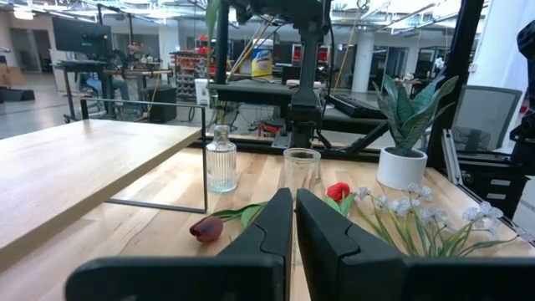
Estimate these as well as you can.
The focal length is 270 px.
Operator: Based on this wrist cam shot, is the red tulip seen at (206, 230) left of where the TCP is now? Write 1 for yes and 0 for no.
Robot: 1
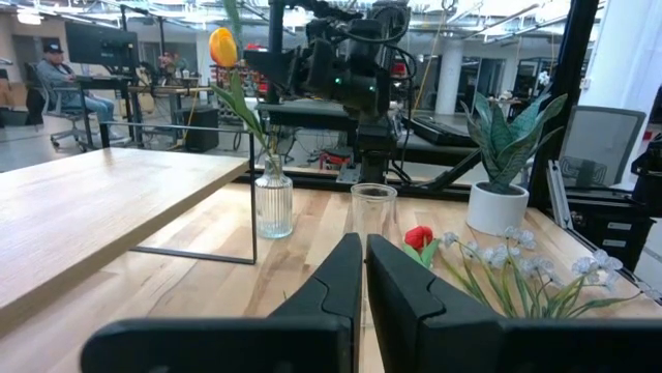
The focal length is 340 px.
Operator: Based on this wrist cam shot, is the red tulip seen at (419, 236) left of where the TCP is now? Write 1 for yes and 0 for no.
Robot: 0
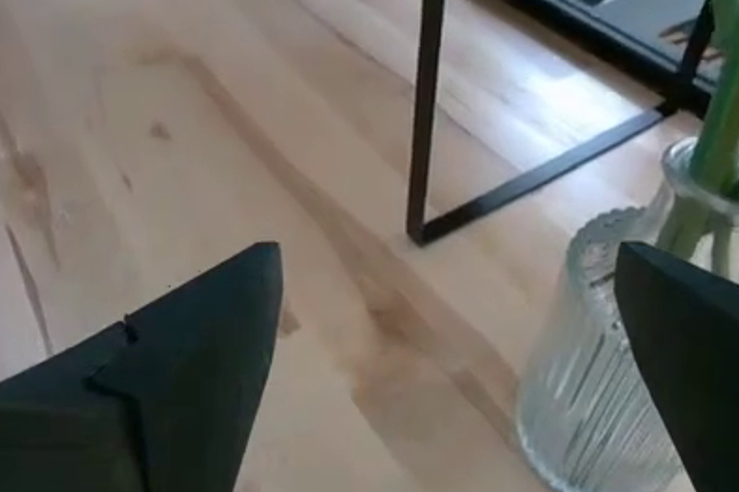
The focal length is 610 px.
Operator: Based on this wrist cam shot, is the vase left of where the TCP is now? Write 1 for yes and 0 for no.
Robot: 0
